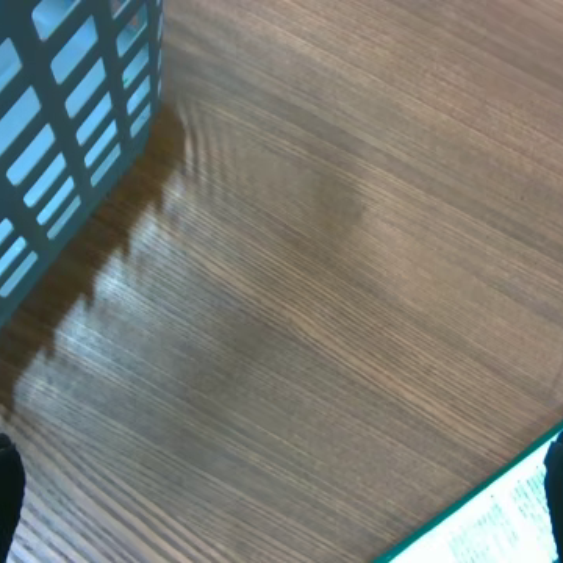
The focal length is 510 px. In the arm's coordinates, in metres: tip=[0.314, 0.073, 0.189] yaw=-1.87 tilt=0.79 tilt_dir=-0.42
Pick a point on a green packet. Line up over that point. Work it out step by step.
Green packet: pixel (493, 529)
Spot straight below the gripper: (243, 457)
Offset right in the image: about 0.144 m
Offset up in the image: about -0.038 m
Image right, in the arm's axes = (cos(yaw), sin(yaw)) = (cos(-1.87), sin(-1.87)) = (-0.295, -0.956)
Image up, in the arm's axes = (-sin(yaw), cos(yaw)) = (0.956, -0.295)
Move = offset right * image right + offset up * image up = 0.144 * (-0.295, -0.956) + (-0.038) * (0.956, -0.295) = (-0.079, -0.126) m
New position = tip + move = (0.314, 0.073) + (-0.079, -0.126) = (0.235, -0.053) m
Length of the move = sqrt((-0.079)^2 + (-0.126)^2) = 0.149 m
Already lined up (within 0.02 m)? 0.149 >= 0.02, so no
